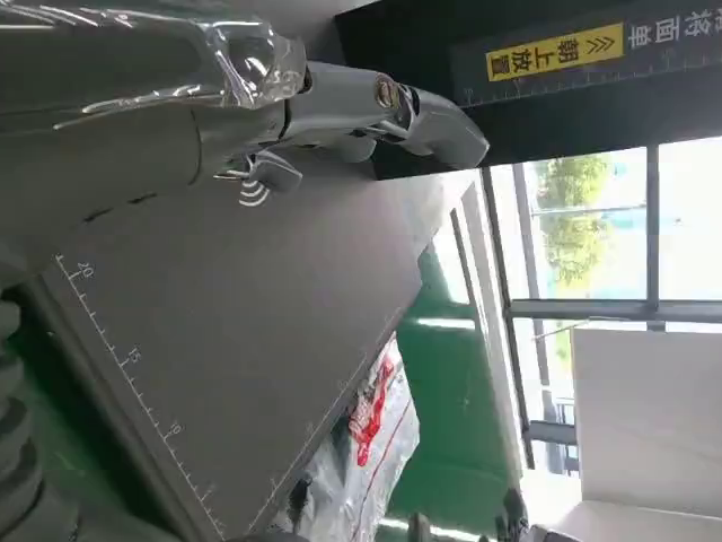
d(the surface at column 269, row 197, the surface at column 126, row 220)	12.0 centimeters
sensor-to-surface at column 269, row 197 distance	34.8 centimeters
3D dist the surface at column 96, row 492 to the surface at column 284, row 197	22.0 centimeters
which farther the surface at column 37, row 402 or the surface at column 284, row 197	the surface at column 284, row 197
sensor-to-surface at column 126, row 220 distance	24.3 centimeters
viewer distance to the surface at column 96, row 492	24.3 centimeters
